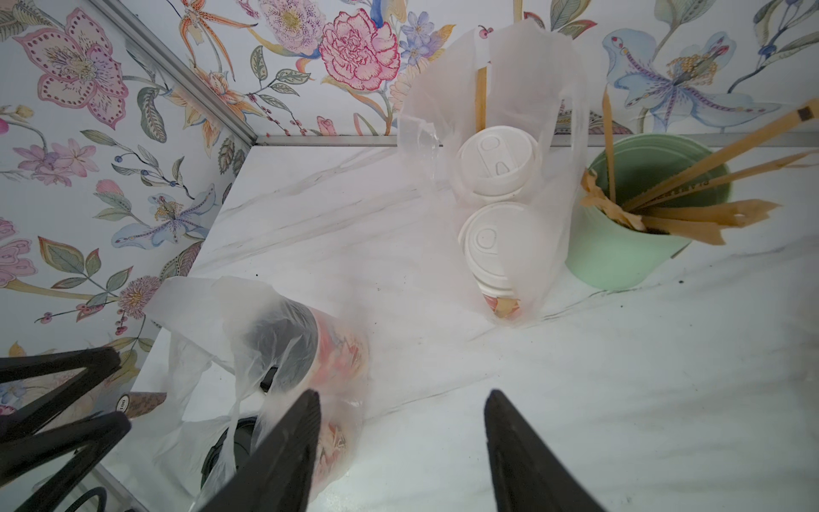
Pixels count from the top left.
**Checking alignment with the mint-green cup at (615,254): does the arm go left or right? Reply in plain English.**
The side of the gripper that the mint-green cup at (615,254) is on is the right.

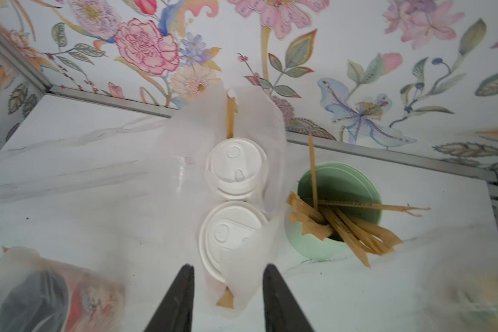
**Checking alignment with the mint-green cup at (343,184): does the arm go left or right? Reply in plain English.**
The side of the gripper that the mint-green cup at (343,184) is on is the right.

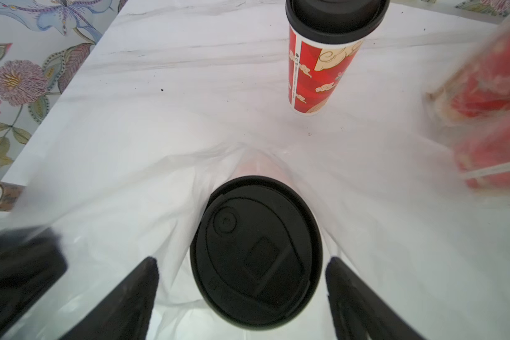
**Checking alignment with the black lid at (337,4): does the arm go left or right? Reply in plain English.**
The side of the gripper that the black lid at (337,4) is on is the right.

